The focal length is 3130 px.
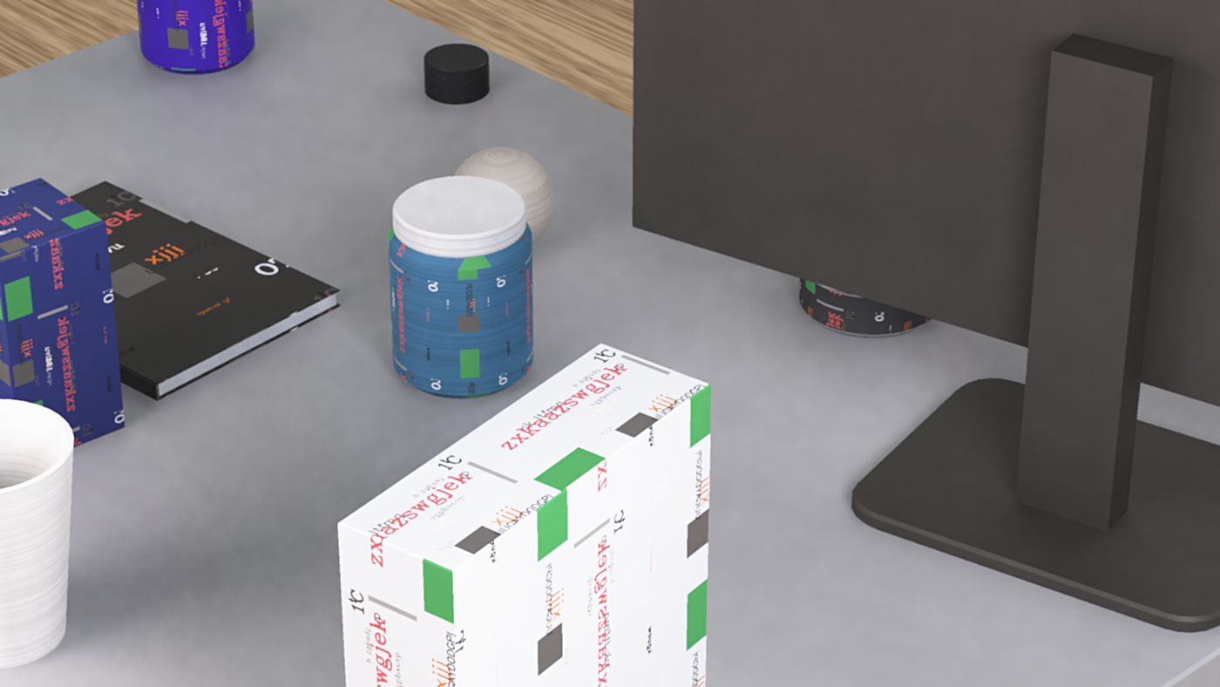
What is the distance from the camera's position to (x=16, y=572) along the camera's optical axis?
1.557 meters

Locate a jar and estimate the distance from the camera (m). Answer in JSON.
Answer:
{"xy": [461, 287], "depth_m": 1.773}

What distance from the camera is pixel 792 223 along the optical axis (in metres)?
1.744

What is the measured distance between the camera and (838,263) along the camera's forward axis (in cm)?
173.8

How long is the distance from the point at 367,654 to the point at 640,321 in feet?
1.994

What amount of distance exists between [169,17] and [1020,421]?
716mm

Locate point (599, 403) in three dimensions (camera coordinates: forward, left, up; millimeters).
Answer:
(1374, 5, -26)

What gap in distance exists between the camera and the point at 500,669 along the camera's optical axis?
4.315 ft

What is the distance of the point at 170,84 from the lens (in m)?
2.179

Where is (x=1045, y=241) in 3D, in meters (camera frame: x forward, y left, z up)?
(1.623, -0.226, 0.053)

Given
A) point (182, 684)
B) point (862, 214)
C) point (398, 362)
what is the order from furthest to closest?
1. point (398, 362)
2. point (862, 214)
3. point (182, 684)

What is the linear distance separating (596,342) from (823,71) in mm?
267

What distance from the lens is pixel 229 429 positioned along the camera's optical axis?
70.42 inches

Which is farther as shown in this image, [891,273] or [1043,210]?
[891,273]

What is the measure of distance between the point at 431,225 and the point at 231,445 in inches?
6.64

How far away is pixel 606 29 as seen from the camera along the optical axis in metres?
4.302

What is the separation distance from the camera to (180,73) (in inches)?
86.32

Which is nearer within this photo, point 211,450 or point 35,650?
point 35,650
